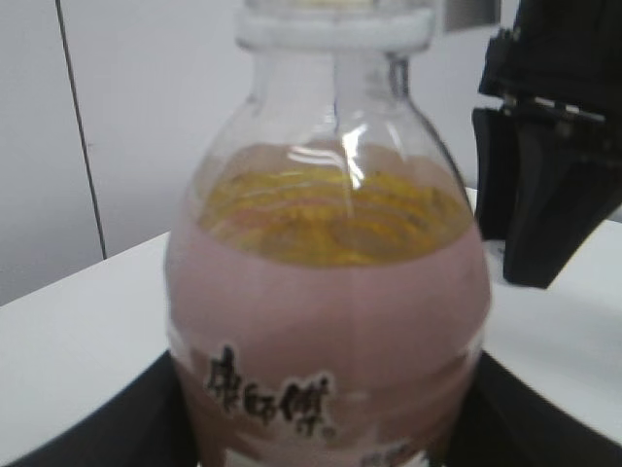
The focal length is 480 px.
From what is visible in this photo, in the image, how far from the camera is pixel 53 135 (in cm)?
49.7

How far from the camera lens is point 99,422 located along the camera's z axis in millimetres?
77

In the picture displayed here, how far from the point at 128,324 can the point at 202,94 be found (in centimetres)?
34.1

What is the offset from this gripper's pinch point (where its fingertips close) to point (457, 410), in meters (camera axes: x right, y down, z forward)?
(0.026, 0.003, -0.024)

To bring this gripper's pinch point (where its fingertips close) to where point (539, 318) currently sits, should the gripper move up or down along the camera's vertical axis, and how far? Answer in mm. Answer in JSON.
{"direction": "down", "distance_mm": 48}

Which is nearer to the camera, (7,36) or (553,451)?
(553,451)

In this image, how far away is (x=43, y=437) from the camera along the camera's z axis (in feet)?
0.942

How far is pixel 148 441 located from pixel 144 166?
55.3 cm

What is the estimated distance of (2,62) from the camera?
0.441 m

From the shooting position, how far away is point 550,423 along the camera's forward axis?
0.250ft

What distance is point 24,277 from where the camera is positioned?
20.12 inches

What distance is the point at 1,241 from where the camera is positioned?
48.4 cm

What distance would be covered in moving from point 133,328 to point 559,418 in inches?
14.02

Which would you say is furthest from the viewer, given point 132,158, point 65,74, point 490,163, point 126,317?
point 132,158

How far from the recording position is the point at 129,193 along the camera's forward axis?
1.916 feet

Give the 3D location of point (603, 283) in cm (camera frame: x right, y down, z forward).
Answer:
(27.0, 6.1, 44.6)

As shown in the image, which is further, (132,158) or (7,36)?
(132,158)

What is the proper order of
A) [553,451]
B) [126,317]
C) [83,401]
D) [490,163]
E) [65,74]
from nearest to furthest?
[553,451] → [490,163] → [83,401] → [126,317] → [65,74]

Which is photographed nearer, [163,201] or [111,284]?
[111,284]

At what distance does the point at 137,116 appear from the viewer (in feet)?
1.848

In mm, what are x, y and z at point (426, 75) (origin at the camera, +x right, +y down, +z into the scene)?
(163, -201, 681)

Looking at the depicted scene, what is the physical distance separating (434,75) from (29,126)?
504 mm

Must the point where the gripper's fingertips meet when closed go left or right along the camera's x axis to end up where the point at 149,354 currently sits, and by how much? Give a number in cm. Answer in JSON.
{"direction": "left", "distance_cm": 12.1}

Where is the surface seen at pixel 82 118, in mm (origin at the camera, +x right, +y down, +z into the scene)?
(-244, -106, 515)

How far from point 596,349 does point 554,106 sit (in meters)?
0.262

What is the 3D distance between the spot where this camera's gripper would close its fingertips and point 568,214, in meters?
0.110

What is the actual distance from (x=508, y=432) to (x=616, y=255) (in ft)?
1.652
